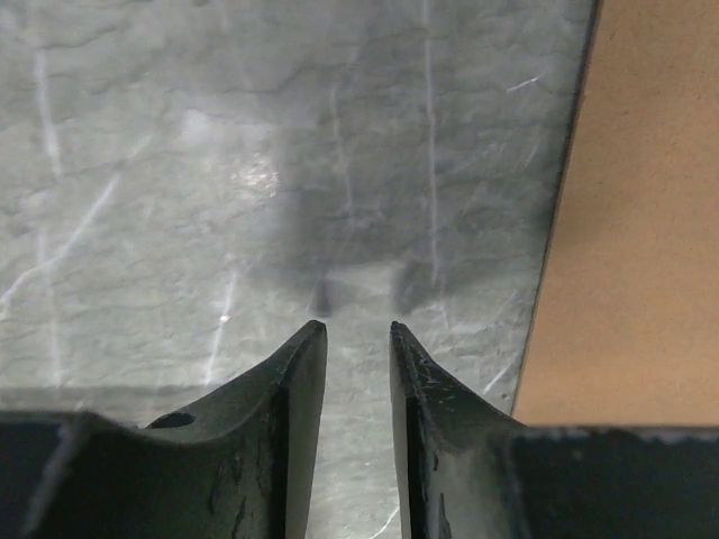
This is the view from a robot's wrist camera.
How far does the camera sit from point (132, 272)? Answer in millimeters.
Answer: Seen from the camera, point (132, 272) lies at a depth of 147 millimeters.
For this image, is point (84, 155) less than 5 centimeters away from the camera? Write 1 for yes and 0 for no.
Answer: 0
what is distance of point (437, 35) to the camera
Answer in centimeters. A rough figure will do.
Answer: Point (437, 35) appears at a camera distance of 11 centimeters.
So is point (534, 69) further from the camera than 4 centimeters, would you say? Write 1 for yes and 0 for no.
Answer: 1
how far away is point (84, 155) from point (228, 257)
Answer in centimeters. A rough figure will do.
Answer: Point (228, 257) and point (84, 155) sit about 4 centimeters from each other.
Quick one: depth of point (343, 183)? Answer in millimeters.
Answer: The camera is separated from point (343, 183) by 128 millimeters.
